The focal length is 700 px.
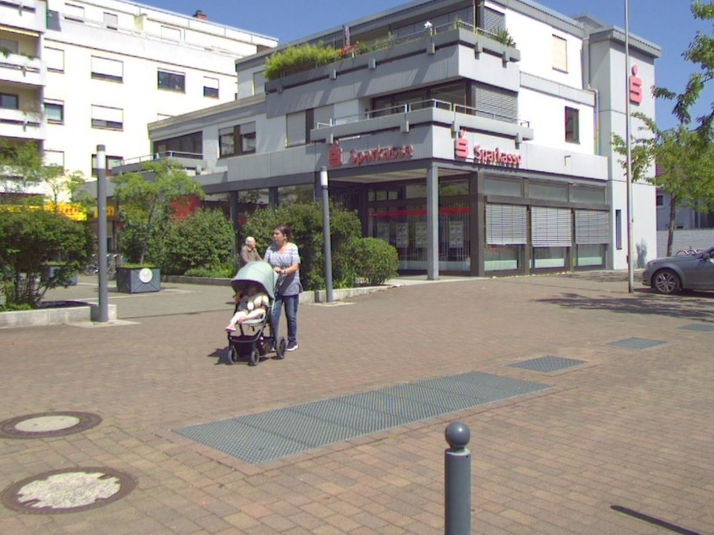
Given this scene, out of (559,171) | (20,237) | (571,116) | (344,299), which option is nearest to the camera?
(20,237)

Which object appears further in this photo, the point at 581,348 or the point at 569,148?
the point at 569,148

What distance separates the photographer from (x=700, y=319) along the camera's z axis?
494 inches

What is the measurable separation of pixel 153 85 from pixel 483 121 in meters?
26.2

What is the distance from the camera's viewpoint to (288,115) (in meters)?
28.0

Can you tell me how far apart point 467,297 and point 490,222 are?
6721 millimetres

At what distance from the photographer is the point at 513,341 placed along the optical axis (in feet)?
31.7

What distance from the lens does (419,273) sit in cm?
2369

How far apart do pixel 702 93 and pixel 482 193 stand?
9996mm

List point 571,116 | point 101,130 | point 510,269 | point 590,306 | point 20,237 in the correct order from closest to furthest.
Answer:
point 20,237, point 590,306, point 510,269, point 571,116, point 101,130

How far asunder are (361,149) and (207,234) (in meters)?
7.00

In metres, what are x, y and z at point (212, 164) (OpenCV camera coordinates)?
(-6.63, -4.54, 31.87)

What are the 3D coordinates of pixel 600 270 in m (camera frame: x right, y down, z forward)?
(8.82, 0.08, 25.74)

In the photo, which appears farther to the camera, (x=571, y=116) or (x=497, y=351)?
(x=571, y=116)

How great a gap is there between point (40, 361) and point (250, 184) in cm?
1885

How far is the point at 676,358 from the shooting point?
28.3ft

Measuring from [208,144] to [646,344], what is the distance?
25.7m

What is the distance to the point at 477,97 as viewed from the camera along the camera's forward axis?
74.9 ft

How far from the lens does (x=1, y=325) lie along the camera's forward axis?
457 inches

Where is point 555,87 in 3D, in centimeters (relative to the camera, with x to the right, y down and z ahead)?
(737, -645, 2603)

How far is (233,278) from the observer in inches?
312

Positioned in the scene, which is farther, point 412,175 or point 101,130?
point 101,130

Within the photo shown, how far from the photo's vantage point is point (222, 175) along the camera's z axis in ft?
91.7
